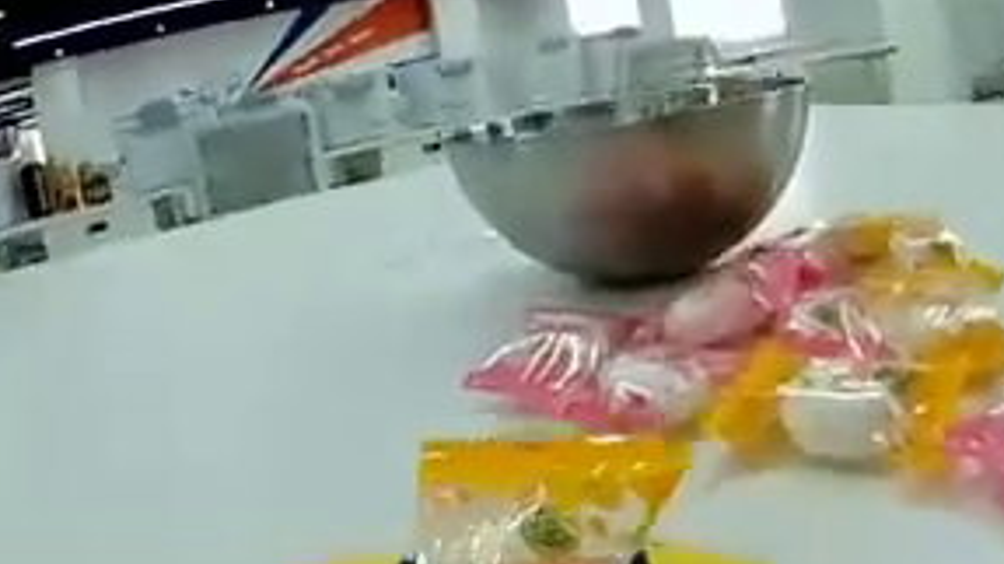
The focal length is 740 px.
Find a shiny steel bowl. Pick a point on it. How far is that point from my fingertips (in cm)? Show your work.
Where the fingertips would meet: pixel (508, 488), depth ≈ 12.4 cm
Shiny steel bowl: pixel (641, 190), depth ≈ 31.3 cm
Forward = object depth - fingertip depth = 31.3 - 12.4 = 18.9 cm
Right of the fingertips ≈ 5.3 cm
Down from the fingertips ≈ -5.6 cm
Total distance = √(forward² + right² + down²) = √(18.9² + 5.3² + (-5.6)²) = 20.4 cm
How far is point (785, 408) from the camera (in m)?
0.19
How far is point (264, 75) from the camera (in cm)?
605.2
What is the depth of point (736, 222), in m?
0.34
